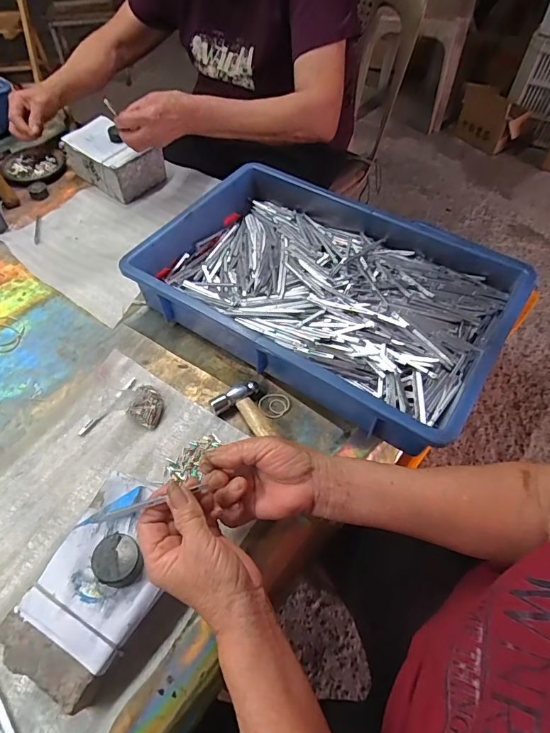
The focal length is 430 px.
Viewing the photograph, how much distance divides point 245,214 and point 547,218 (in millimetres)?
1223

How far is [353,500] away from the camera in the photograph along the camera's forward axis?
365 mm

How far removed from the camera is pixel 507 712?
8.80 inches

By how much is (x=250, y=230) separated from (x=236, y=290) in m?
0.136

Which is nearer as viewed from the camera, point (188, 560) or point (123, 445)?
point (188, 560)

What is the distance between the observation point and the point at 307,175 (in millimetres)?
997

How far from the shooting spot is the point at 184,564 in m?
0.296

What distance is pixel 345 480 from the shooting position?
36.9 centimetres

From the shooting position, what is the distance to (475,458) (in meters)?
1.015

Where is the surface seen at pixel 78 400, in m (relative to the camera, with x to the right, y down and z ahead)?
(-0.232, 0.040, 0.492)

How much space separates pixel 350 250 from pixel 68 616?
52.1cm

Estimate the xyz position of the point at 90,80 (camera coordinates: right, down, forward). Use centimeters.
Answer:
(-36.0, -55.3, 83.0)

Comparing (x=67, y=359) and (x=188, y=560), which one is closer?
(x=188, y=560)

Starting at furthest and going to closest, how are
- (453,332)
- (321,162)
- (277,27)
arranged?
(321,162) > (277,27) > (453,332)

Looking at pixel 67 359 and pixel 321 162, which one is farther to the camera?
pixel 321 162

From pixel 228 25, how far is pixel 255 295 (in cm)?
54.2

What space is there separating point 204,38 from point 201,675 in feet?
3.155

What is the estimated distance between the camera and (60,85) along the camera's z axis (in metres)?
0.755

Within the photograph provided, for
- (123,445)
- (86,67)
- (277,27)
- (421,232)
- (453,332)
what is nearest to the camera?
(123,445)

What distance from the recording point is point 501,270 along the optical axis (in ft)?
1.770

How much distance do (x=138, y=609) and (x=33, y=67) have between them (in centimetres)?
232.8

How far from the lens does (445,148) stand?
1.730 metres

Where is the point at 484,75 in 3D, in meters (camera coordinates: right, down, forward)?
(0.901, -1.254, 1.947)
